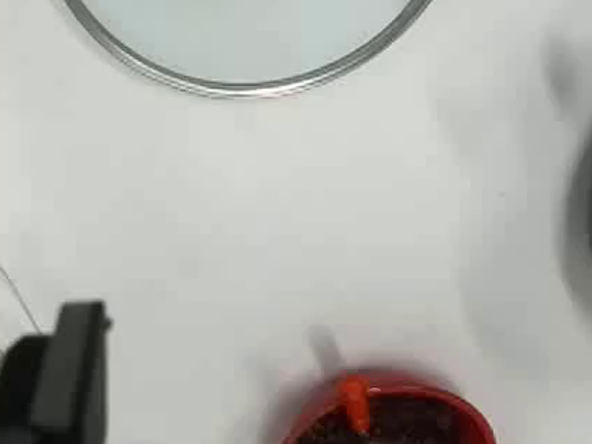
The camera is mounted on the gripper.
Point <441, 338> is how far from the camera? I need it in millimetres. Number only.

772

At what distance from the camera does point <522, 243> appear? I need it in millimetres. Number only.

735

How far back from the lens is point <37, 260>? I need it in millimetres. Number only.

694

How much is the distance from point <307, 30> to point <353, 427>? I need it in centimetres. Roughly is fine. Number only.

30

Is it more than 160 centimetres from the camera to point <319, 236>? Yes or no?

no

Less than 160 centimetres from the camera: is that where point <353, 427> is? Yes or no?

yes

